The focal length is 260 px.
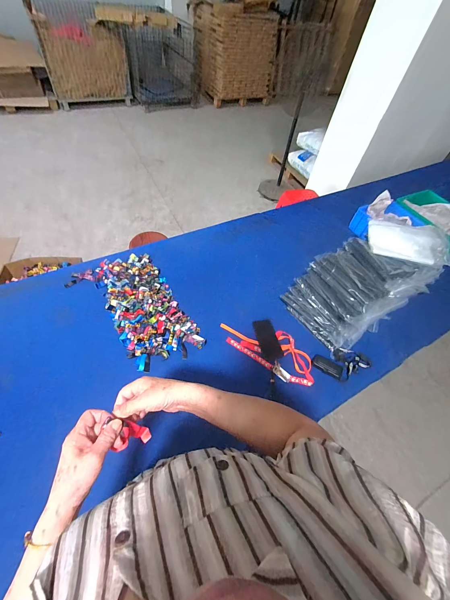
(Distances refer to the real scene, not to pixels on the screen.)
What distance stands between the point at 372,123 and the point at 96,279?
7.594 ft

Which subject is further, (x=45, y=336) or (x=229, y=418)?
(x=45, y=336)

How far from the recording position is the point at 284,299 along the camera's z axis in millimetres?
1097

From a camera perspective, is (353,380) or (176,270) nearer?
(353,380)

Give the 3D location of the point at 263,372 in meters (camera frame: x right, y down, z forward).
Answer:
(0.138, 0.263, 0.935)

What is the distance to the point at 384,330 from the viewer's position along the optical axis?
104.4cm

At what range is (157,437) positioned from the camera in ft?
2.450

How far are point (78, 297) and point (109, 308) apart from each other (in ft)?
0.489

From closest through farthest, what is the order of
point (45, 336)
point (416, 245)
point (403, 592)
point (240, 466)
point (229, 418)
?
1. point (403, 592)
2. point (240, 466)
3. point (229, 418)
4. point (45, 336)
5. point (416, 245)

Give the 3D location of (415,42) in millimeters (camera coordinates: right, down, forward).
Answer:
(1202, -1624, 1634)

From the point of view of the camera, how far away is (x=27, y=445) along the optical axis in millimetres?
733

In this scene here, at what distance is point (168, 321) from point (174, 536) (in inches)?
29.85

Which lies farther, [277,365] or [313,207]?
[313,207]

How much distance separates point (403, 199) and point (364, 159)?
2.888 ft

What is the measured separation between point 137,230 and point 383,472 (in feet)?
8.434

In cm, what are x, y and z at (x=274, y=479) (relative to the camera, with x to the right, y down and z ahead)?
(5.2, 18.8, 27.0)

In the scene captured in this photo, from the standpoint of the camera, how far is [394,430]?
1590mm

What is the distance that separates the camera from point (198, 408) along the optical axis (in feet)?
1.506

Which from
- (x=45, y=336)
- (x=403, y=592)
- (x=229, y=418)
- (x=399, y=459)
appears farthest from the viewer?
(x=399, y=459)

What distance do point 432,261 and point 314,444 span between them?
114.4 centimetres

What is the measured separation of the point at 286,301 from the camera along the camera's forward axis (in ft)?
3.581

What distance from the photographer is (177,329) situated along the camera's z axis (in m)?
0.949

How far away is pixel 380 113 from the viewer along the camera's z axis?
6.404 ft
